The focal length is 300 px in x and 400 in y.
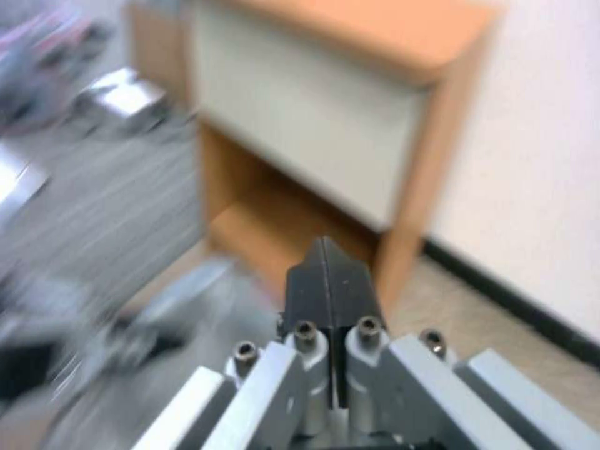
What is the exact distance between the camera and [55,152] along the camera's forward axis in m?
0.86

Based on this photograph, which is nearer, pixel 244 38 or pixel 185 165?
pixel 244 38

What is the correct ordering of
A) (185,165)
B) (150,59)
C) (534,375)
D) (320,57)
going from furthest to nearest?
(150,59) → (185,165) → (534,375) → (320,57)

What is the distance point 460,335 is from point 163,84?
1.11 meters

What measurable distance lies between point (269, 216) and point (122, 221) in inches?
14.41

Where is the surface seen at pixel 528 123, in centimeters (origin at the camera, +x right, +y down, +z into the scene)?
(41.2, -14.1, 55.4)

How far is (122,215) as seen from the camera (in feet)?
2.46

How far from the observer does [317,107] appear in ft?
1.28

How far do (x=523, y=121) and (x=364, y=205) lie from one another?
378 mm

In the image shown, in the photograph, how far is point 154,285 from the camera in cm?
65.1

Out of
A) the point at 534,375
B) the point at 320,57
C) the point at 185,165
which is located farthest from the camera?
the point at 185,165

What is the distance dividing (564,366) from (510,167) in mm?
348

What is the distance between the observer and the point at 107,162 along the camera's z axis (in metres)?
0.86

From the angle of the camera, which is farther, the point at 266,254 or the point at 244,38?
the point at 266,254

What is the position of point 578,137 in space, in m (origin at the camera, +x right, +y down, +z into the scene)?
(0.473, -0.115, 0.520)

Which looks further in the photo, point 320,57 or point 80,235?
point 80,235

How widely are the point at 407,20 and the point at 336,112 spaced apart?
11.5 centimetres

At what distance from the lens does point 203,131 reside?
0.57 m

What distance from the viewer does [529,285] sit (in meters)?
0.67

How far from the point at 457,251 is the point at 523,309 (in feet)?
0.54

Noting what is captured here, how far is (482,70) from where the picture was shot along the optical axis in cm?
56.3

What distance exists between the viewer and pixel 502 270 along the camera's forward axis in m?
0.69

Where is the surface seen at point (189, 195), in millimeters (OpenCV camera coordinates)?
(-305, -62, 826)
